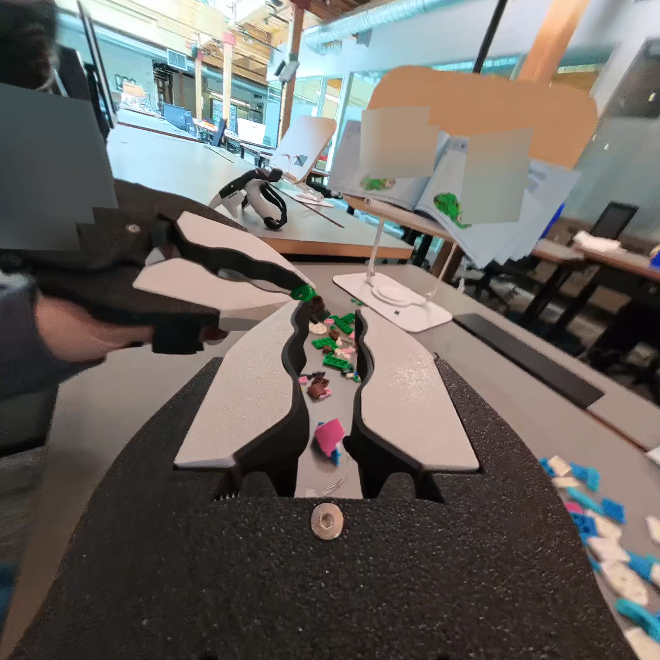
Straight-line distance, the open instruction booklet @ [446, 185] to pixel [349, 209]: 298.0 cm.
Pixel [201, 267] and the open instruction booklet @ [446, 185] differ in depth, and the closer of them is pixel [201, 267].
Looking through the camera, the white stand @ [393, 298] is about 55.4 cm away.
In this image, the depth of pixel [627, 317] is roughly 143.6 cm.
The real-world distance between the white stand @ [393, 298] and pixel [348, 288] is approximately 9.3 cm.
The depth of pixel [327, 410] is 29.3 cm.
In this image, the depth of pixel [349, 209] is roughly 316.8 cm.
